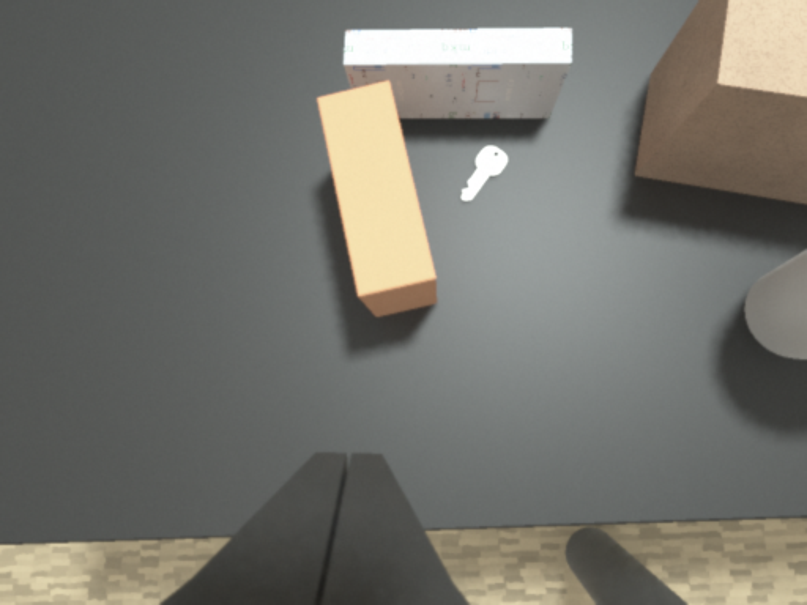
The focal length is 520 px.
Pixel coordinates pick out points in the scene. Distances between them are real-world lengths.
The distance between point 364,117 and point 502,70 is 8.7 cm.
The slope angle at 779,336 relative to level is 82°.
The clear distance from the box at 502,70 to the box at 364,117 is 1.9 cm.
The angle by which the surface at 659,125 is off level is 90°.
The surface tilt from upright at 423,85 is 0°.
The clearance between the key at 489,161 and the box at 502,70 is 2.1 cm.
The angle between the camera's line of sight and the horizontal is 80°.
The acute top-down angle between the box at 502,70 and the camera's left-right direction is 2°.
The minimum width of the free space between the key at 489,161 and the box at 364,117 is 3.1 cm.
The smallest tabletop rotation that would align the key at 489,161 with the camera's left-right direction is 54°.
